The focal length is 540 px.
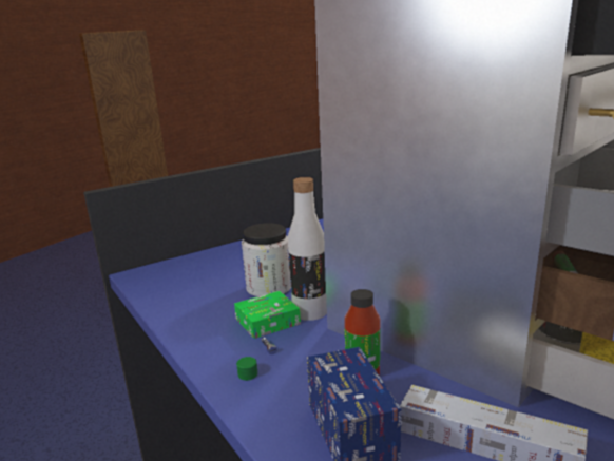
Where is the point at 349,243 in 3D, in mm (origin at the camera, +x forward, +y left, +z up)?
(782, -61, -19)

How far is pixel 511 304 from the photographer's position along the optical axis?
63.4 cm

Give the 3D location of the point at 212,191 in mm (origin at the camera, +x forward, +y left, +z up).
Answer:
(1193, 207, 85)

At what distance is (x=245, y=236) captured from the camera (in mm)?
953

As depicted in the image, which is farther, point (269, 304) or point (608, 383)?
point (269, 304)

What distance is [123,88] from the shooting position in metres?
2.370

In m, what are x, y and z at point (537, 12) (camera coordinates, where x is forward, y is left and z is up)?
(0.532, -0.219, 0.207)

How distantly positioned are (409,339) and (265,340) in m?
0.219

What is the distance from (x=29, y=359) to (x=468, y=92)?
2.224 meters

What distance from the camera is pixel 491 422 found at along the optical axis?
0.588m

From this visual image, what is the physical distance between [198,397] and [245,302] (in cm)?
20.2

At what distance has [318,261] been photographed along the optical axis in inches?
34.07

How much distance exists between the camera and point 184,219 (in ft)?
3.848

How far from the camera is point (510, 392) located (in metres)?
0.669

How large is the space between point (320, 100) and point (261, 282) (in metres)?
0.358

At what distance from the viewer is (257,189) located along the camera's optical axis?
1.254 meters

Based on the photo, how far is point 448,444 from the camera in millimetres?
608

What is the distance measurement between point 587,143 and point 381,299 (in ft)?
1.063
